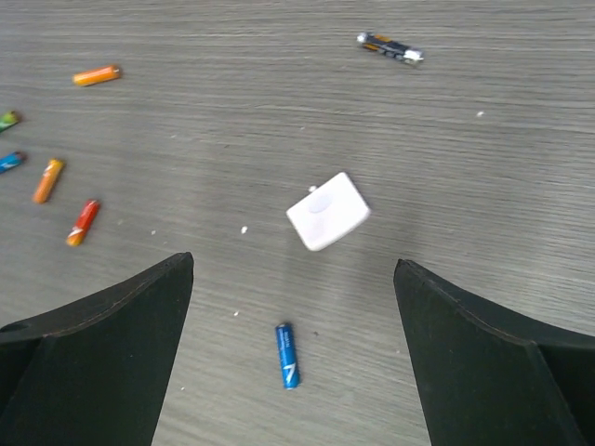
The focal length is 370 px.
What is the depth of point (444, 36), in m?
0.227
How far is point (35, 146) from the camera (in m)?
0.331
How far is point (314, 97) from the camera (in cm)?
25.2
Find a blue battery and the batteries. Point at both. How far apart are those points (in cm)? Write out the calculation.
Blue battery: pixel (287, 355), depth: about 24.6 cm
Batteries: pixel (84, 223), depth: about 30.3 cm
Gap in the image plane: about 19.4 cm
Depth gap = 30.3 - 24.6 = 5.7 cm
Total distance = sqrt(gap in the image plane^2 + depth gap^2) = sqrt(19.4^2 + 5.7^2) = 20.2 cm
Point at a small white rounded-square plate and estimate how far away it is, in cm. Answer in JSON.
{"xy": [327, 213], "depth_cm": 24.4}
